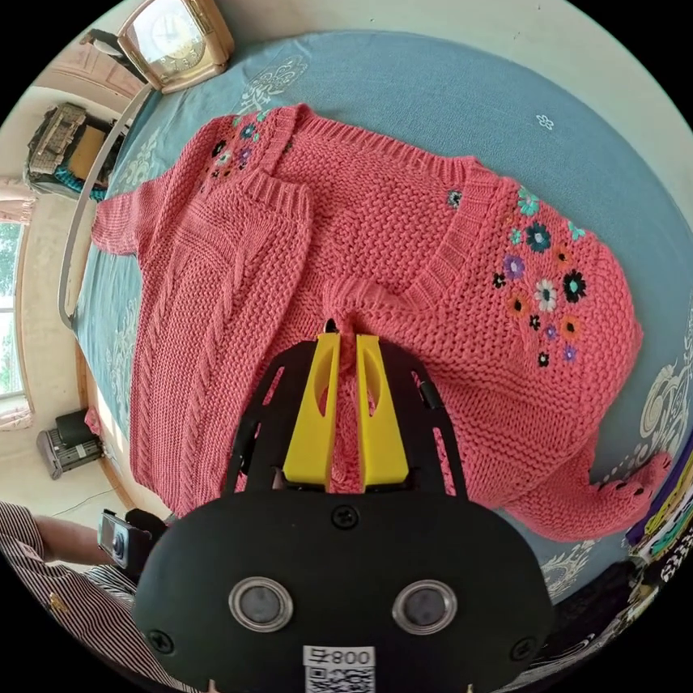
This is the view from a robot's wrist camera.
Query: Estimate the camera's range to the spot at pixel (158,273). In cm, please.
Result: 21.5 centimeters
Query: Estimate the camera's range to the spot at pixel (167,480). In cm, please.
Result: 25.8 centimeters
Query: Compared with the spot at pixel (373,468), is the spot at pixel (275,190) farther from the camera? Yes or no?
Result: yes
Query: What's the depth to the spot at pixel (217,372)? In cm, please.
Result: 20.3 centimeters
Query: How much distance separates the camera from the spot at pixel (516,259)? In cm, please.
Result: 12.5 centimeters
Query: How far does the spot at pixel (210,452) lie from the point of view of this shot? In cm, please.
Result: 22.0 centimeters
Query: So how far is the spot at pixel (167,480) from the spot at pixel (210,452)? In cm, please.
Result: 16.2 centimeters
